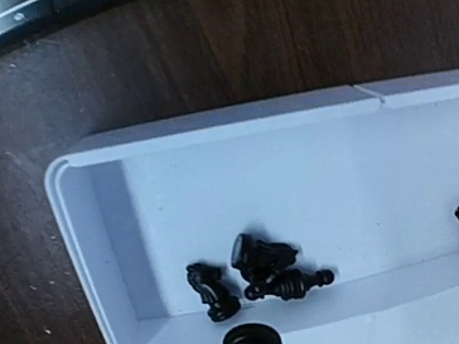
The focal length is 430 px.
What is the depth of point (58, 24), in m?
0.165
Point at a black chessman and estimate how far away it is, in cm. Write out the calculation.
Position in the image: (222, 304)
Edges: (197, 263), (229, 318)
Size in the image = sqrt((229 - 197)^2 + (318 - 263)^2) = 64 px
Actual size: about 3.2 cm
Depth = focal length * actual size / size in the image = 430 * 3.2 / 64 = 21.5 cm
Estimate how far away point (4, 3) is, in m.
0.157
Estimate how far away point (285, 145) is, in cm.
19.8
